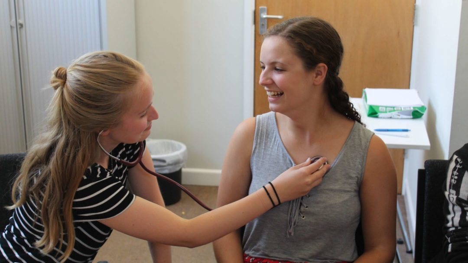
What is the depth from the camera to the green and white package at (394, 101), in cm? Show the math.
Opposite edges: (363, 104), (425, 105)
Actual size across the line of sight ≈ 26.8 cm
Apparent size = √((425 − 363)² + (105 − 104)²) = 62 px
Focal length ≈ 490 px
Distance from the camera = focal length × actual size / apparent size = 490 × 26.8 / 62 = 211.8 cm
